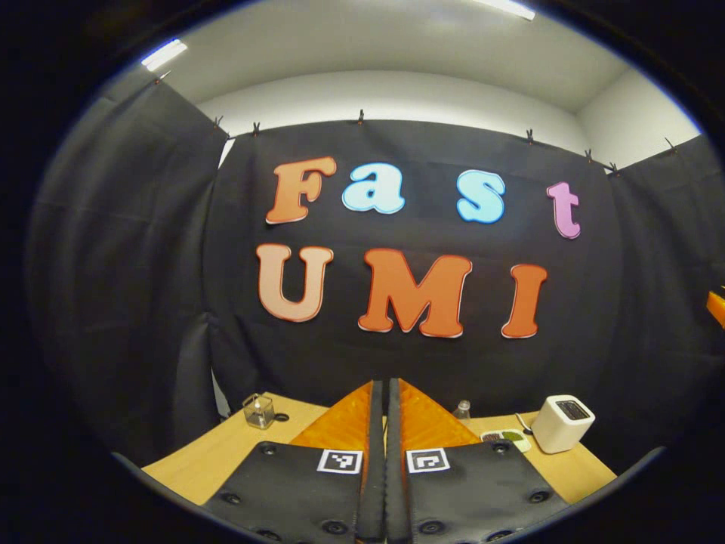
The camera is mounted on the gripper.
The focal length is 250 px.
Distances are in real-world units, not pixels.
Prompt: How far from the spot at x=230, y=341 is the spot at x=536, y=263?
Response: I get 108.7 cm.

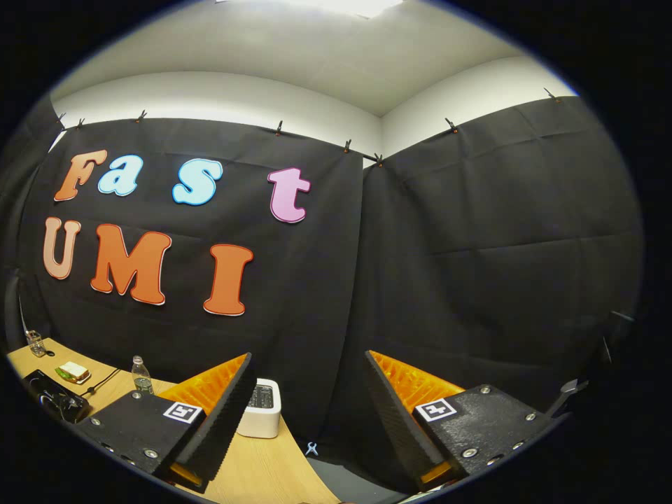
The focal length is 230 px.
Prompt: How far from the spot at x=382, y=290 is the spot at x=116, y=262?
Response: I get 100.9 cm.

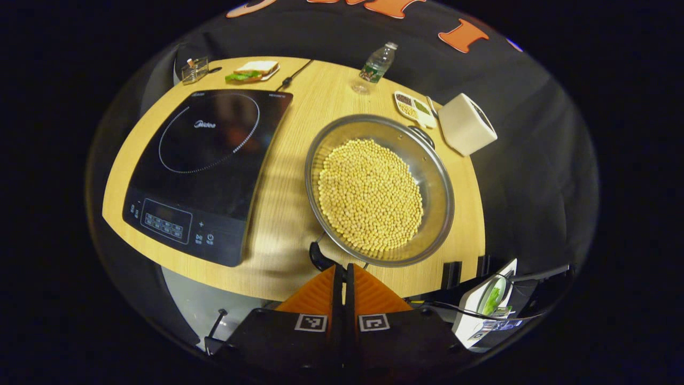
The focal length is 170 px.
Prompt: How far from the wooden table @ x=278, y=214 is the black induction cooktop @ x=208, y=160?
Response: I get 13.4 cm.

